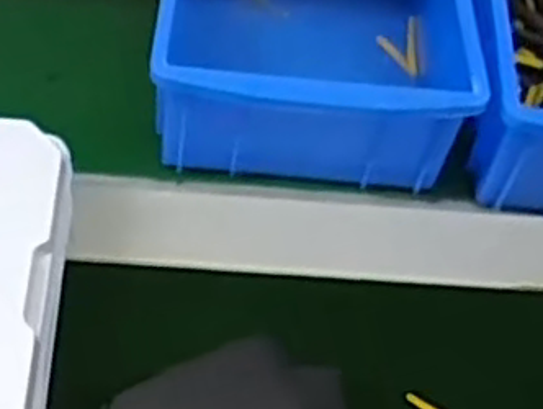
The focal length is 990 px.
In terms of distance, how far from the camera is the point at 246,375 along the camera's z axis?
355 mm

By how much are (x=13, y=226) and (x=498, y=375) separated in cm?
19.0

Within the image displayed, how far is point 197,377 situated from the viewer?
35.3 centimetres

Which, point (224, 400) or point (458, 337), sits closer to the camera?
point (224, 400)

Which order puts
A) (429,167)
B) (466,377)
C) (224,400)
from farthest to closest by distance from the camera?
(429,167) > (466,377) > (224,400)

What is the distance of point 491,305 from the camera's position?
1.345ft

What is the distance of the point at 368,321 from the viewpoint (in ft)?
1.272

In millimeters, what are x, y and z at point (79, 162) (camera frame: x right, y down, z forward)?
(-107, -23, 547)

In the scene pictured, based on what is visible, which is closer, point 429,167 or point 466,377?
point 466,377

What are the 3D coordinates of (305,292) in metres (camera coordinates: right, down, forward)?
(0.013, 0.034, 0.391)

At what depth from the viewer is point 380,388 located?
372 mm

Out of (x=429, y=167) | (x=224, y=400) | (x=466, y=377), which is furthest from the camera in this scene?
(x=429, y=167)

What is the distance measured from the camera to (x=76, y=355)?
0.367 m

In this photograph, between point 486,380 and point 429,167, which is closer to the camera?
point 486,380

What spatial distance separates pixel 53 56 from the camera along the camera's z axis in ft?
1.844

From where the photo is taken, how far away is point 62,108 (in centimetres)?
55.3

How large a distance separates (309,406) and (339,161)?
123 mm

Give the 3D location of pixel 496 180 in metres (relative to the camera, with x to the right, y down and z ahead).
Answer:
(0.095, -0.010, 0.436)

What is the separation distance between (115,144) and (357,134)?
17.7 centimetres

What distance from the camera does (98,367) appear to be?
36.3 centimetres

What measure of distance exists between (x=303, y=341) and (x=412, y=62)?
184 mm

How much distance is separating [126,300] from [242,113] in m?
0.090

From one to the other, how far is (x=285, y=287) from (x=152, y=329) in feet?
0.179
